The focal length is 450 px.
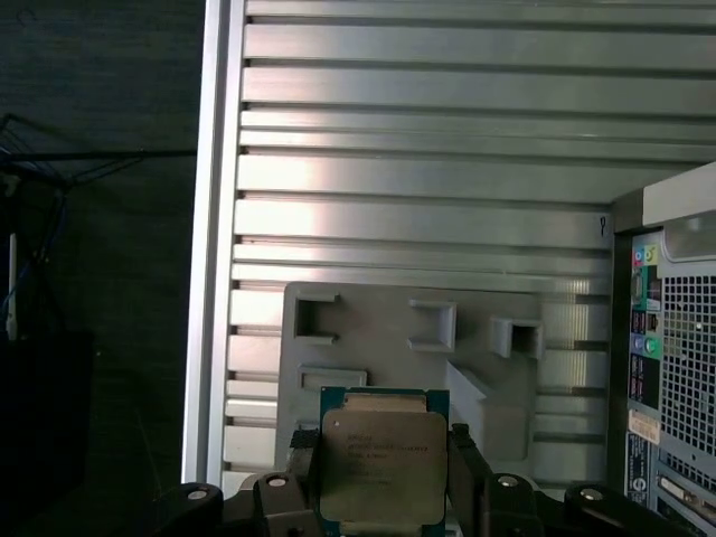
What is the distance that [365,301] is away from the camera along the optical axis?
381mm

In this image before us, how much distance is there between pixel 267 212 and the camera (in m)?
0.39

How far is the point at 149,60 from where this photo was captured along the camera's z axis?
130.0 centimetres

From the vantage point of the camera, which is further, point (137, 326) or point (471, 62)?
point (137, 326)

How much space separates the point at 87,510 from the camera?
49.02 inches

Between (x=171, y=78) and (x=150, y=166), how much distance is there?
26.7cm

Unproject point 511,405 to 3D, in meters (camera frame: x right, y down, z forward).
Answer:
(0.084, 0.072, 0.239)

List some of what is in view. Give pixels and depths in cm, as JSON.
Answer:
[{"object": "cpu", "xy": [378, 454], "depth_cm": 15.0}]

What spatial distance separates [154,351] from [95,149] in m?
0.62

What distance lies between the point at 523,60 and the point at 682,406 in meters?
0.30

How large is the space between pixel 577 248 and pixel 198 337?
1.114 feet

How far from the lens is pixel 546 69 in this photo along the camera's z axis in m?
0.39

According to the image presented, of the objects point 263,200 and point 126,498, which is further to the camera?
point 126,498

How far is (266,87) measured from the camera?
1.301ft

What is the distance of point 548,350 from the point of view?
37.9 centimetres

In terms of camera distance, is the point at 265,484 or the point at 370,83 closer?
the point at 265,484

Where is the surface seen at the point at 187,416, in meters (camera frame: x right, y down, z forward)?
(-0.149, 0.127, 0.390)

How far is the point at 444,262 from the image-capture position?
38.6 centimetres
